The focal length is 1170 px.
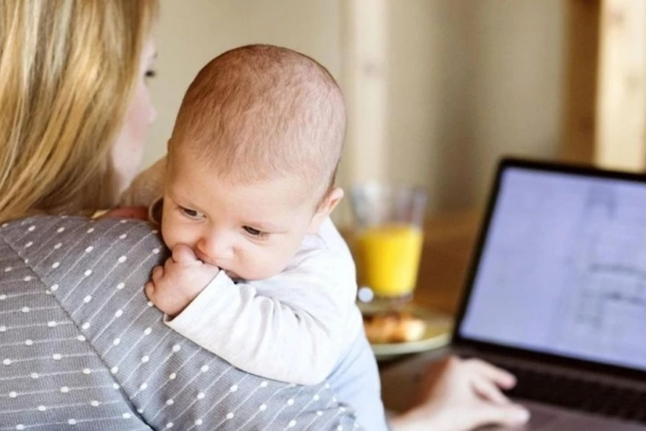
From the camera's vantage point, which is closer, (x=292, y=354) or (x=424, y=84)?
(x=292, y=354)

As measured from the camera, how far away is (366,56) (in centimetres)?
345

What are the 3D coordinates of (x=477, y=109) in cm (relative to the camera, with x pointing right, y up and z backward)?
(55, 38, -411)

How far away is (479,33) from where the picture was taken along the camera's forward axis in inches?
159

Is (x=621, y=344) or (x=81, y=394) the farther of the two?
(x=621, y=344)

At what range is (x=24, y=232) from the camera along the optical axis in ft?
2.98

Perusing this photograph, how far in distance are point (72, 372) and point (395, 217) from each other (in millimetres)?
905

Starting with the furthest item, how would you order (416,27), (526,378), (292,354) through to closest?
(416,27) > (526,378) > (292,354)

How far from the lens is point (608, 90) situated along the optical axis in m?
2.60

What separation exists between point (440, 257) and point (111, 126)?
1.09 metres

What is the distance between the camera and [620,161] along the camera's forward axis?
2679 mm

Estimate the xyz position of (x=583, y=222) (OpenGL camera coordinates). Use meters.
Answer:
(0.34, -0.01, -1.51)

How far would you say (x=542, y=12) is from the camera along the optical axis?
415 cm

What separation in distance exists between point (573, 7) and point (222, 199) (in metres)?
1.94

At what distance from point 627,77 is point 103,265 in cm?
199

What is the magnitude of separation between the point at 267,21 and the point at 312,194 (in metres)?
2.63

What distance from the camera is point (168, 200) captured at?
884 millimetres

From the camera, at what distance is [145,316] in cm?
84

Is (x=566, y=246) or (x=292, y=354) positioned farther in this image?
(x=566, y=246)

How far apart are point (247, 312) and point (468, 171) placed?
3364mm

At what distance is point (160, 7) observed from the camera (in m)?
1.09

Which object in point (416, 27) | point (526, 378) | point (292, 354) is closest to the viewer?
point (292, 354)

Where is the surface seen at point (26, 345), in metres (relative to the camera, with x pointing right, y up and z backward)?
(-0.22, -0.09, -0.85)
